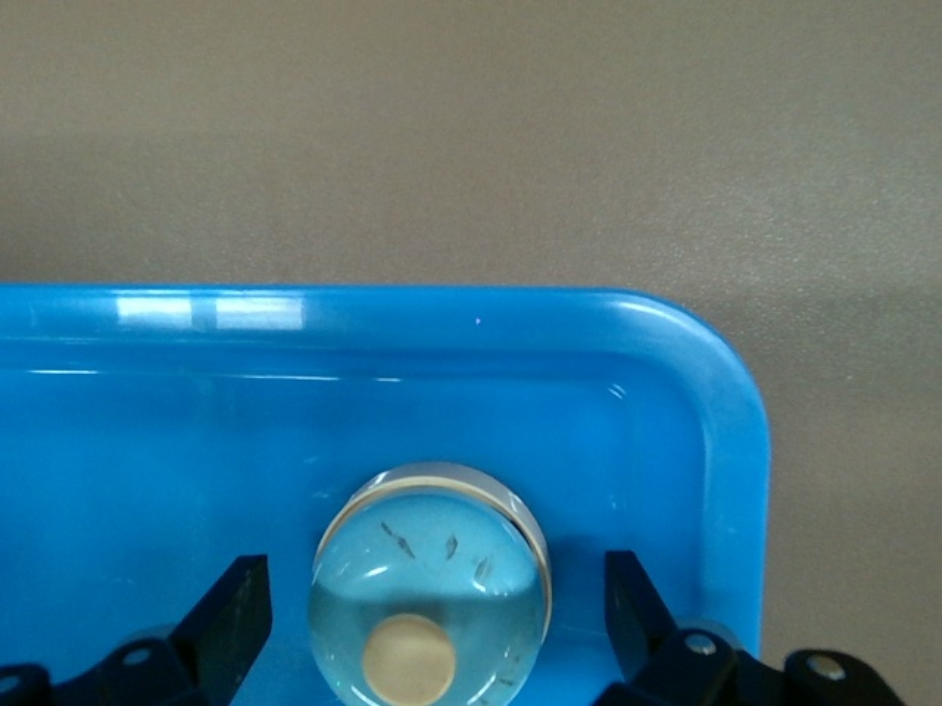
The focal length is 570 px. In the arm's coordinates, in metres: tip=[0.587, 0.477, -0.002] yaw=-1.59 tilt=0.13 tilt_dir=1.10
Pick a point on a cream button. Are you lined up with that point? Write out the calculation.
Cream button: at (409, 661)
Where the gripper would land: (437, 562)
Offset right in the image ≈ 0.003 m
Offset up in the image ≈ 0.000 m
Image right, in the arm's axes = (cos(yaw), sin(yaw)) = (cos(-1.59), sin(-1.59)) = (-0.019, -1.000)
Image up, in the arm's axes = (-sin(yaw), cos(yaw)) = (1.000, -0.019)
Move = offset right · image right + offset up · image up = 0.003 · (-0.019, -1.000) + 0.000 · (1.000, -0.019) = (0.000, -0.003) m
New position = tip + move = (0.587, 0.477) + (0.000, -0.003) = (0.587, 0.474) m
Distance to move = √(0.000² + (-0.003)²) = 0.003 m
Lined up (within 0.02 m)? 0.003 < 0.02, so yes
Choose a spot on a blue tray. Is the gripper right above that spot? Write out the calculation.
Blue tray: at (187, 430)
Where the gripper would land: (437, 562)
Offset right in the image ≈ -0.072 m
Offset up in the image ≈ 0.039 m
Image right, in the arm's axes = (cos(yaw), sin(yaw)) = (cos(-1.59), sin(-1.59)) = (-0.019, -1.000)
Image up, in the arm's axes = (-sin(yaw), cos(yaw)) = (1.000, -0.019)
Move = offset right · image right + offset up · image up = -0.072 · (-0.019, -1.000) + 0.039 · (1.000, -0.019) = (0.040, 0.071) m
New position = tip + move = (0.587, 0.477) + (0.040, 0.071) = (0.627, 0.548) m
Distance to move = √(0.040² + 0.071²) = 0.081 m
Lined up (within 0.02 m)? 0.081 ≥ 0.02, so no
